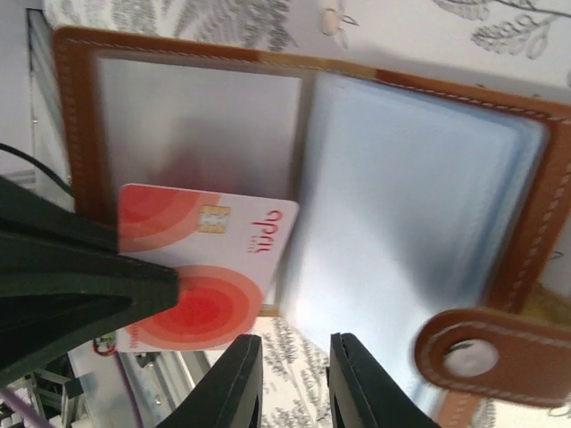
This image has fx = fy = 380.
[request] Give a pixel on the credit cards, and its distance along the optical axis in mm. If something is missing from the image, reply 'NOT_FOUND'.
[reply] (216, 259), 133 mm
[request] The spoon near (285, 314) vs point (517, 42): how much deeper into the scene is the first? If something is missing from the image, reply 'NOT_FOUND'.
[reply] NOT_FOUND
